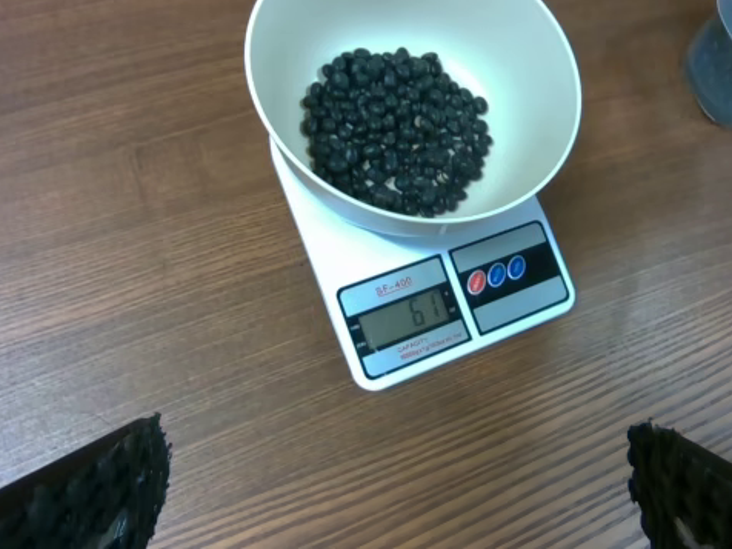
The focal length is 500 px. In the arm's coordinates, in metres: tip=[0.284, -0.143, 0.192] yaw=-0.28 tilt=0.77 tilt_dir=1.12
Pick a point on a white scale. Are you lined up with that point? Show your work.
White scale: pixel (431, 296)
Spot straight below the gripper: (348, 434)
Offset right in the image ≈ 0.045 m
Offset up in the image ≈ 0.079 m
Image right, in the arm's axes = (cos(yaw), sin(yaw)) = (cos(-0.28), sin(-0.28)) = (0.961, -0.276)
Image up, in the arm's axes = (-sin(yaw), cos(yaw)) = (0.276, 0.961)
Move = offset right × image right + offset up × image up = 0.045 × (0.961, -0.276) + 0.079 × (0.276, 0.961) = (0.065, 0.063) m
New position = tip + move = (0.284, -0.143) + (0.065, 0.063) = (0.349, -0.080) m
Distance to move = √(0.065² + 0.063²) = 0.091 m
Lined up (within 0.02 m)? 0.091 ≥ 0.02, so no
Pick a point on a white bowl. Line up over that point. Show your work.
White bowl: pixel (495, 39)
Spot straight below the gripper: (348, 434)
Offset right in the image ≈ 0.073 m
Offset up in the image ≈ 0.226 m
Image right, in the arm's axes = (cos(yaw), sin(yaw)) = (cos(-0.28), sin(-0.28)) = (0.961, -0.276)
Image up, in the arm's axes = (-sin(yaw), cos(yaw)) = (0.276, 0.961)
Move = offset right × image right + offset up × image up = 0.073 × (0.961, -0.276) + 0.226 × (0.276, 0.961) = (0.133, 0.197) m
New position = tip + move = (0.284, -0.143) + (0.133, 0.197) = (0.417, 0.054) m
Distance to move = √(0.133² + 0.197²) = 0.238 m
Lined up to begin with (within 0.02 m)? 0.238 ≥ 0.02, so no
